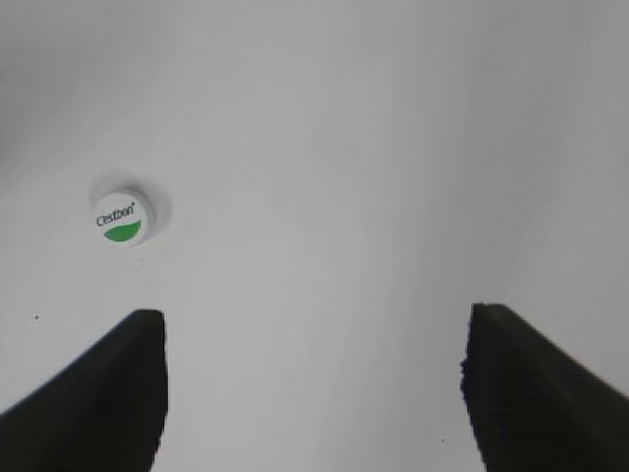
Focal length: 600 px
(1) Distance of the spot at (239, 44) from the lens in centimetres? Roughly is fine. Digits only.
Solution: 31
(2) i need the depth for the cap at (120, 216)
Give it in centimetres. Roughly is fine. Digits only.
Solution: 32
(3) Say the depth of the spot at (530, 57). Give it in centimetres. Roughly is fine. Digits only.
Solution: 31
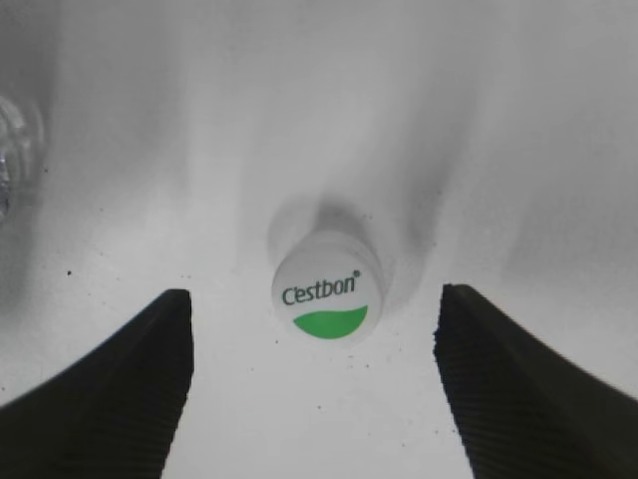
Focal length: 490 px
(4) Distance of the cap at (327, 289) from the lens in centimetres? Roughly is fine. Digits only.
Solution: 13
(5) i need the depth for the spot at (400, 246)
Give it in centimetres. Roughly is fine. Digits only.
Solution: 13
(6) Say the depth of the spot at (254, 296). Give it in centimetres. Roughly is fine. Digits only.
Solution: 15
